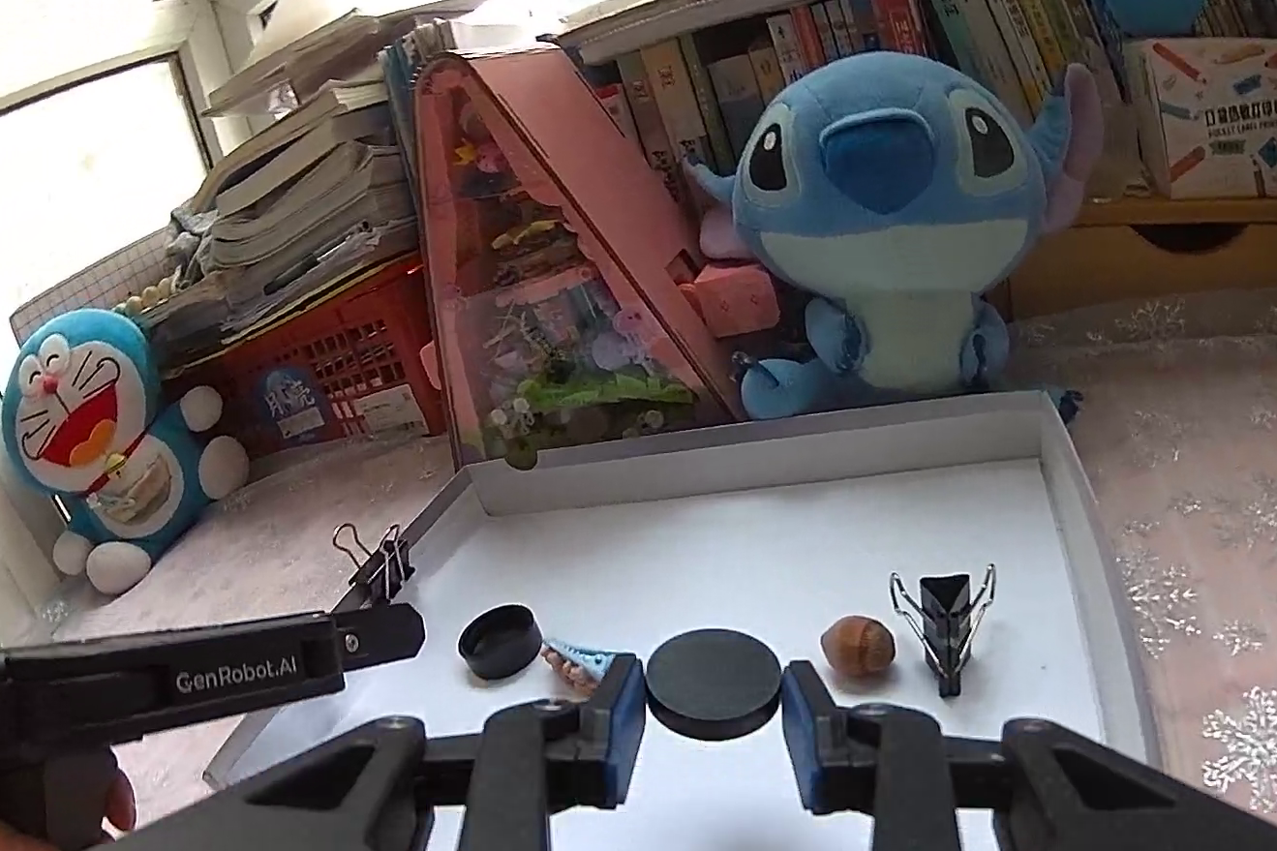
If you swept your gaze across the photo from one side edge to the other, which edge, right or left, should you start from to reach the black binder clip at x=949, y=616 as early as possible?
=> right
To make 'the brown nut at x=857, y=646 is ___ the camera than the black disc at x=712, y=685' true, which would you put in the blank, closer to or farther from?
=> farther from
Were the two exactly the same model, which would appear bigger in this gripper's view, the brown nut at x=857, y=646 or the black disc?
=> the black disc
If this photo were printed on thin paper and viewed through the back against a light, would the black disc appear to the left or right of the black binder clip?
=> right
